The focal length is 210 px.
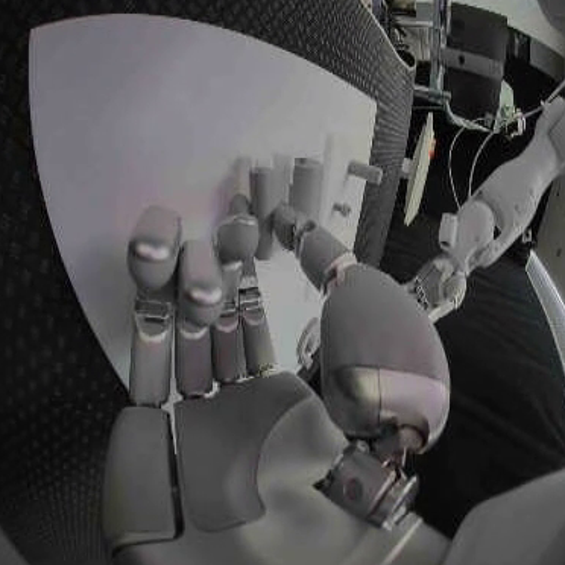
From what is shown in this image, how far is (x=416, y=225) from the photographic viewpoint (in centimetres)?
200.1

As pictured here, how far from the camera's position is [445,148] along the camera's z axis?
1.657 m

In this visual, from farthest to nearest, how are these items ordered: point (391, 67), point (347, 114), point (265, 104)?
point (391, 67)
point (347, 114)
point (265, 104)

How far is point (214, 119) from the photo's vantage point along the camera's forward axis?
0.320ft

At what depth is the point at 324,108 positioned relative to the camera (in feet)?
0.540

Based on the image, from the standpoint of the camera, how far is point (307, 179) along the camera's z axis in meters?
0.145

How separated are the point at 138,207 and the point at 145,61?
0.195ft

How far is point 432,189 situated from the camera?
2.034 m

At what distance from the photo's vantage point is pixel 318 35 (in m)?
0.126

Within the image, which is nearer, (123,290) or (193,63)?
(193,63)

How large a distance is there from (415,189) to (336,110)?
133.0 cm

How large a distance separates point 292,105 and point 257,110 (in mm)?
37

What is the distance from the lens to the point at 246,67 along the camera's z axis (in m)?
0.096

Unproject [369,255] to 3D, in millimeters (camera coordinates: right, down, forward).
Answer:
(254, -58, 557)

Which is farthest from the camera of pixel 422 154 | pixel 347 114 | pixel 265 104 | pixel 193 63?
pixel 422 154

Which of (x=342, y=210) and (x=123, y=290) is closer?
(x=123, y=290)

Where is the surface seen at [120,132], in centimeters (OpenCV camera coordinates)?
(-7.5, -5.4, 6.5)

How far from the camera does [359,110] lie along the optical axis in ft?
0.716

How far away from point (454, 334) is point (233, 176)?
150.3 cm

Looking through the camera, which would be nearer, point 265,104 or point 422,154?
point 265,104

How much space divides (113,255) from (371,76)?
0.351m

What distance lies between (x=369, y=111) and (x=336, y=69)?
0.378 ft

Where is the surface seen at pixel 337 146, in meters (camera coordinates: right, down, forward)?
(0.064, -0.123, 0.205)
